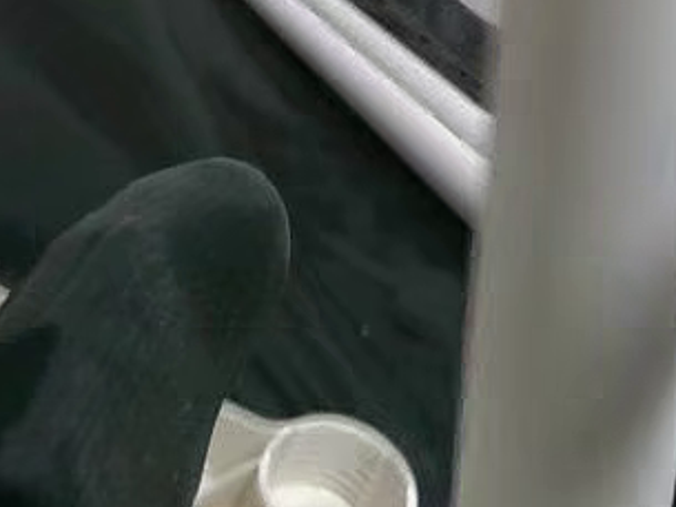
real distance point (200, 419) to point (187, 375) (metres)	0.006
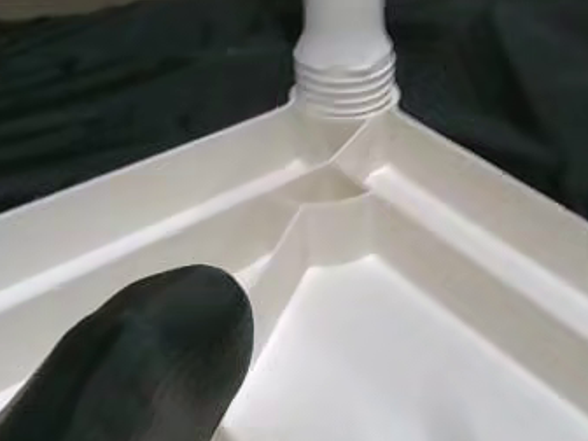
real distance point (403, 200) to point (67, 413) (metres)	0.267
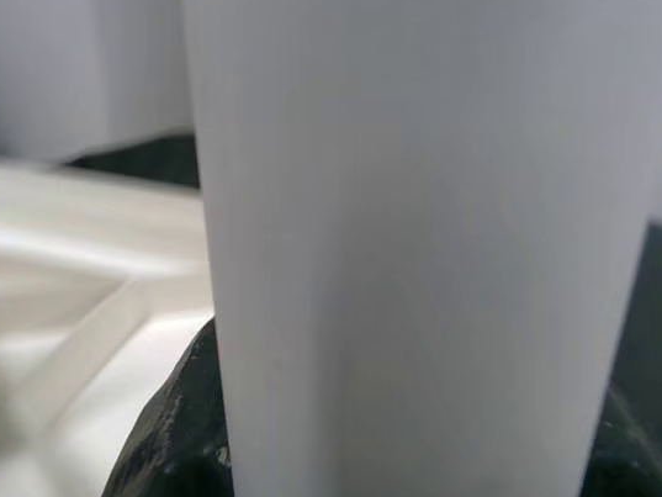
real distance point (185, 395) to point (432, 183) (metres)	0.041
